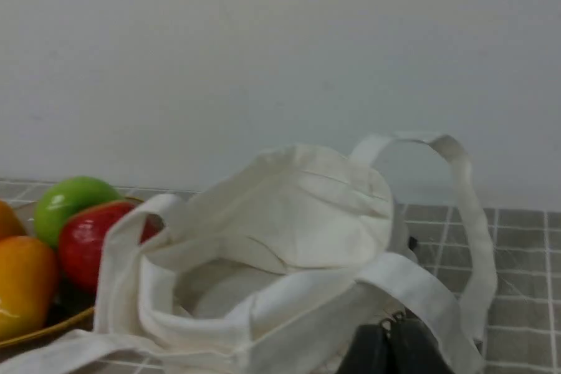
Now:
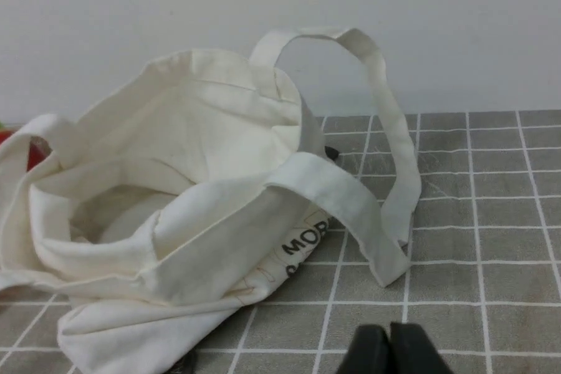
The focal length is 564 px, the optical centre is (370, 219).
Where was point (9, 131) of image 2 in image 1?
[128, 204]
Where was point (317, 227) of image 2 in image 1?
[395, 316]
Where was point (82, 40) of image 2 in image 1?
[195, 121]
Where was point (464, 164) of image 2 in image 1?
[542, 265]
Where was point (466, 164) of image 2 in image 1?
[544, 265]
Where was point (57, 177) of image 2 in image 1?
[166, 251]
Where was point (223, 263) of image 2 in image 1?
[308, 347]
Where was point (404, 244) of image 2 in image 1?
[479, 342]
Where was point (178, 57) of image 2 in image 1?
[284, 150]
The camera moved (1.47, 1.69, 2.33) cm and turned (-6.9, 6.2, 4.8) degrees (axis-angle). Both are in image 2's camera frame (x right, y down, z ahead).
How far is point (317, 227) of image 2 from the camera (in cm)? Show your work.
In image 1: (395, 316)
Lens distortion: small
With the camera's turn undone = (395, 316) rotated by (6.9, -6.2, -4.8) degrees = (339, 247)
Parallax in x = 339 - 317 = 22 px
Pixels from centre = 339 - 370 = -31 px
Depth = (focal length * move right - pixels from centre * move ahead) / parallax = (564 * 1.47 - (-31) * 2.33) / 22 = (829.08 - (-72.23)) / 22 = 901.31 / 22 = 41.0 cm
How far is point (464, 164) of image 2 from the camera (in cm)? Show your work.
In image 1: (542, 265)
Lens distortion: small
With the camera's turn undone = (542, 265) rotated by (6.9, -6.2, -4.8) degrees = (477, 185)
Parallax in y = 185 - 164 = 21 px
Pixels from centre = 185 - 219 = -34 px
Depth = (focal length * move down - pixels from centre * move ahead) / parallax = (564 * 1.69 - (-34) * 2.33) / 21 = (953.16 - (-79.22)) / 21 = 1032.38 / 21 = 49.2 cm
